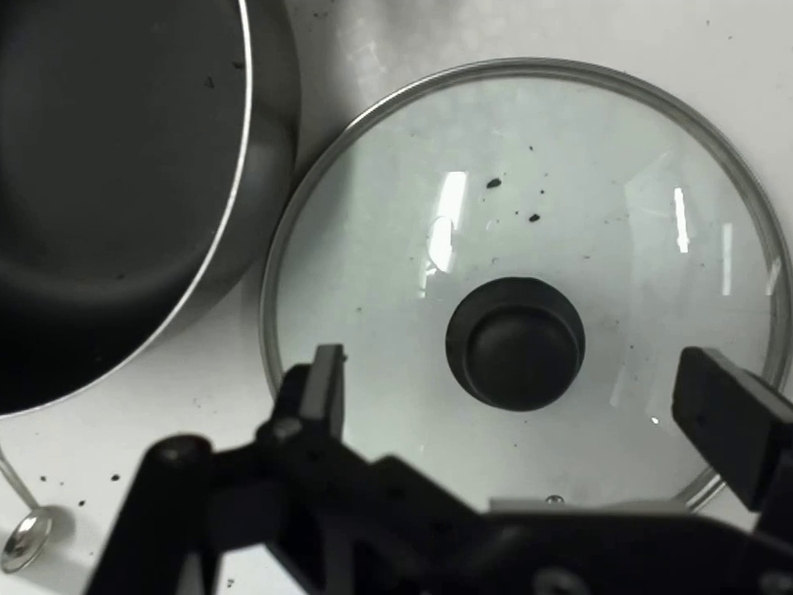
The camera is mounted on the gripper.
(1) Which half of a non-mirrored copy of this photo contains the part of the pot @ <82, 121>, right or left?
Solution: Left.
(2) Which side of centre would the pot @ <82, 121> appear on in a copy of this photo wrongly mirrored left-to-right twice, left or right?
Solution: Left.
